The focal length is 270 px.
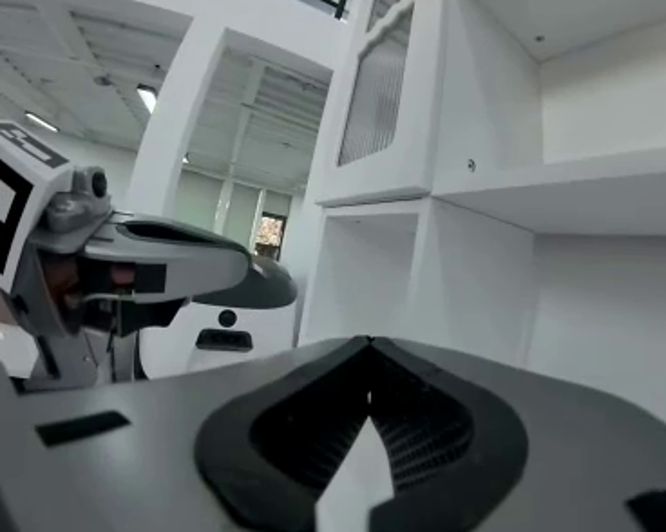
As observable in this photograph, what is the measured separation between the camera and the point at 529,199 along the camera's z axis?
18.6 centimetres

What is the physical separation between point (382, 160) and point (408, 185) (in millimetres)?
69

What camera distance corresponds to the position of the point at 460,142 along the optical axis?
0.251 m

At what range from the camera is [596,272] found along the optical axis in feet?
0.896

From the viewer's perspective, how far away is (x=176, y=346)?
2.534 ft

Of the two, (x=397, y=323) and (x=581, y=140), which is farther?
(x=397, y=323)

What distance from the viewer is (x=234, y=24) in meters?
1.249

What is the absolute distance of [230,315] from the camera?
0.826m

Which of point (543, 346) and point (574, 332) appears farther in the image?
point (543, 346)

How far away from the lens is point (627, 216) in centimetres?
15.7

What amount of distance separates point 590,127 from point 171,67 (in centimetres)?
184.3

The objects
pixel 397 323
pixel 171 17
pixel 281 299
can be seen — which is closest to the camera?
pixel 397 323

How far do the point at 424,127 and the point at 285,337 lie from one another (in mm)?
840

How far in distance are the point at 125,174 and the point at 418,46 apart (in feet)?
19.994

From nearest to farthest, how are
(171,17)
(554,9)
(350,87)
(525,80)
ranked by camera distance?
(554,9)
(525,80)
(350,87)
(171,17)

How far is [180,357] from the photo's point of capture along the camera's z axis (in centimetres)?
77.9

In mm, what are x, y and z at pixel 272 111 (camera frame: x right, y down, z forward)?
(-678, -1580, 2560)

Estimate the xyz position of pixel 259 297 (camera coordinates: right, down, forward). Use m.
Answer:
(-0.229, 0.102, 0.871)

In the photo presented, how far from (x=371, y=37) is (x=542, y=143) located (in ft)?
1.161

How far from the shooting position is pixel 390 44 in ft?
1.107

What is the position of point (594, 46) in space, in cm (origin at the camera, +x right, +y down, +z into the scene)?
(40.1, -32.3, 21.7)

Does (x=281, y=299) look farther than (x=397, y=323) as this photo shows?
Yes

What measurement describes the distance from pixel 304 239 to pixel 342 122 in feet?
3.265
